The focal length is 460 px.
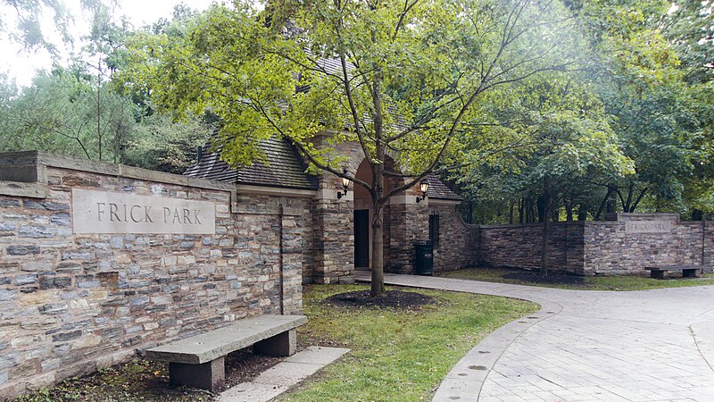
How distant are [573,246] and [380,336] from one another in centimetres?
1190

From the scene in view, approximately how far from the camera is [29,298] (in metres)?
4.33

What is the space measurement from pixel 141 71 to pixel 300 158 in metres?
5.79

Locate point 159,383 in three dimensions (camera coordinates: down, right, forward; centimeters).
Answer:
(192, -208, 488)

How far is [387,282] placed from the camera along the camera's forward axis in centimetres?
1416

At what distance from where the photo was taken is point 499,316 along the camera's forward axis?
9023 mm

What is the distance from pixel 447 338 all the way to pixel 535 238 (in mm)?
12488

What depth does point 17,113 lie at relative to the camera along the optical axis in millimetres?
15148

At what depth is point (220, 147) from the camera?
445 inches

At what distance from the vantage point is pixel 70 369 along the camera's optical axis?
468 cm

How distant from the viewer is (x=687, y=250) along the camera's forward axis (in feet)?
58.8

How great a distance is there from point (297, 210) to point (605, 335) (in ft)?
17.8

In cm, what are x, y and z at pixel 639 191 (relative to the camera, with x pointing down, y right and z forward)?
(-38, 1137, 1869)

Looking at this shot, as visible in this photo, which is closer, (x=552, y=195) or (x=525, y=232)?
(x=552, y=195)

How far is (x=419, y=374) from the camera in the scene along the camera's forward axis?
5.25 meters

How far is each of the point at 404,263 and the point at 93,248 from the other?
41.3 feet

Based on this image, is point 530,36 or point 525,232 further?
point 525,232

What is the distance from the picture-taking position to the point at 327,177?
1413 centimetres

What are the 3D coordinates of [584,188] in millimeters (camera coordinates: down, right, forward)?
(-435, 7634, 15602)

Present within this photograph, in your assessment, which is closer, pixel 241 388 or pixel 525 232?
pixel 241 388

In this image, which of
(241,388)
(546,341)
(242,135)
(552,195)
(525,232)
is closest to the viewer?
(241,388)

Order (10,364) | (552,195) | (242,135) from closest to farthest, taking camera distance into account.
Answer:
(10,364), (242,135), (552,195)

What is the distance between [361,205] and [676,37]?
1130 centimetres
